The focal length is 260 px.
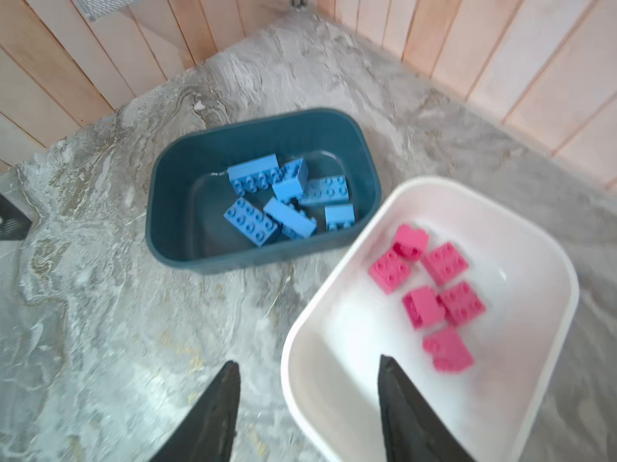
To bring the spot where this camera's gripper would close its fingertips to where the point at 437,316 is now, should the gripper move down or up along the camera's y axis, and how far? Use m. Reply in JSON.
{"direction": "down", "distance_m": 0.025}

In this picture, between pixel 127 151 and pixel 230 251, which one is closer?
pixel 230 251

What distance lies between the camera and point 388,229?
0.286 metres

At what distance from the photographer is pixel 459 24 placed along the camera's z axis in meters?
0.371

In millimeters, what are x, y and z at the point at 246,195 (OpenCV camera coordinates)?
(-84, -44, 343)

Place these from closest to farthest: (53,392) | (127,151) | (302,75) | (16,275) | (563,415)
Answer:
1. (563,415)
2. (53,392)
3. (16,275)
4. (127,151)
5. (302,75)

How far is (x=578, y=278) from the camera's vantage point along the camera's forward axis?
0.912 ft

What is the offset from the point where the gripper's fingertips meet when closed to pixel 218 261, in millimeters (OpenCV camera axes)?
(-81, -22, 144)

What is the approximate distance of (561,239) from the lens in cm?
29.6

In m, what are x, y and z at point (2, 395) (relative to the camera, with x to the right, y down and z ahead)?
(-0.319, 0.162, 0.266)

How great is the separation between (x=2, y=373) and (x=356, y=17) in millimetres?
716

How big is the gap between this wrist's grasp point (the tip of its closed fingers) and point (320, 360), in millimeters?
178

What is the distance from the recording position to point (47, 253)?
0.332m

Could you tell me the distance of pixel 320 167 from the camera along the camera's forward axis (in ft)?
1.153

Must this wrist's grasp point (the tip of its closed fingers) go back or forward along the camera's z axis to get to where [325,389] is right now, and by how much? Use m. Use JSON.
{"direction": "forward", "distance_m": 0.152}

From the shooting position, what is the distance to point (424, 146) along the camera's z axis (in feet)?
1.185

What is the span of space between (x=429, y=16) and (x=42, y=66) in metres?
0.619

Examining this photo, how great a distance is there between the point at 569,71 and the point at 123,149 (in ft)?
2.007

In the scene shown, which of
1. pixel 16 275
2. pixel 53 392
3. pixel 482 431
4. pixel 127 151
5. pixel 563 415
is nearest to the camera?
pixel 482 431

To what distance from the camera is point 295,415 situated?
0.190 metres

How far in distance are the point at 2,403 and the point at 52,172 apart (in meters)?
0.294

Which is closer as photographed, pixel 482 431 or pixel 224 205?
pixel 482 431

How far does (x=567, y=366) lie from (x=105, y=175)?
0.594 meters

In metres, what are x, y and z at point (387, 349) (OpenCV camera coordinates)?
(0.078, 0.110, 0.260)

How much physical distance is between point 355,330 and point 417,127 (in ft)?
0.930

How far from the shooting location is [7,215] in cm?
17.4

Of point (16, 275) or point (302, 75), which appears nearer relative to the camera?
point (16, 275)
